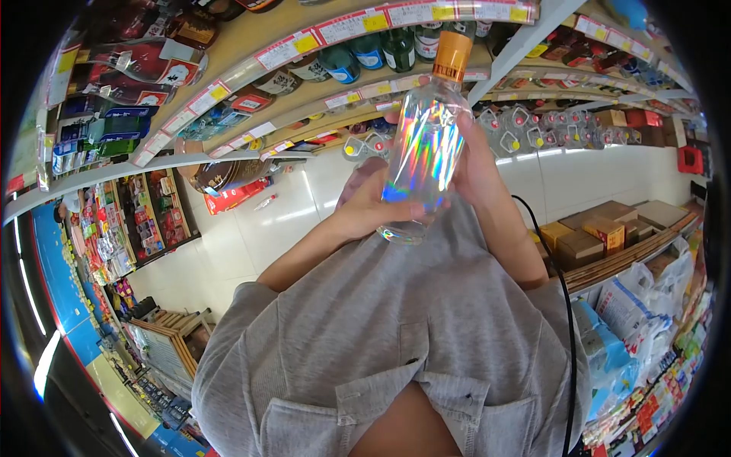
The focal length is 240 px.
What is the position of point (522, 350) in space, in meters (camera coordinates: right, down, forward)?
(0.151, 0.111, 0.165)

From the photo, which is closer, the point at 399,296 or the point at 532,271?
the point at 399,296

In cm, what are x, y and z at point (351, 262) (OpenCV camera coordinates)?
(-1.4, 3.3, 28.1)

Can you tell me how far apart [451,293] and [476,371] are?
88 mm

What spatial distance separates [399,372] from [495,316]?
11.8cm

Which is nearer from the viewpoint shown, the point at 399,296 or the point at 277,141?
the point at 399,296

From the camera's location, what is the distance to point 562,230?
1.120 metres

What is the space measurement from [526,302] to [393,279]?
16.7cm

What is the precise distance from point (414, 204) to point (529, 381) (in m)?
0.220

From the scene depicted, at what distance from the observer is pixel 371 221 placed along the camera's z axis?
0.874ft

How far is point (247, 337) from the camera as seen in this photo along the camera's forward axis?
0.191m

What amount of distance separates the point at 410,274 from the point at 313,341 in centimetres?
13.8

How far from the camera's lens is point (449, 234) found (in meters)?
0.338

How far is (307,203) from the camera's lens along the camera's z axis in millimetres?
1735

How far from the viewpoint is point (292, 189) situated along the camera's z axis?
1.637 m

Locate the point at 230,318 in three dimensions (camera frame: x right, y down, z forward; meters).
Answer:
(-0.174, 0.110, 0.257)

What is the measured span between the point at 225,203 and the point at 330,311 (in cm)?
156.0

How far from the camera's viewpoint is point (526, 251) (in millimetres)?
285

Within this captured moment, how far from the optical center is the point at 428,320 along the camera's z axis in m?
0.206

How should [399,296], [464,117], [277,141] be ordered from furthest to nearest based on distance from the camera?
1. [277,141]
2. [399,296]
3. [464,117]

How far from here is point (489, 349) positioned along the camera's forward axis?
6.83 inches

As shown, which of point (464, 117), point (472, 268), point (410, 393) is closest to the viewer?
point (410, 393)
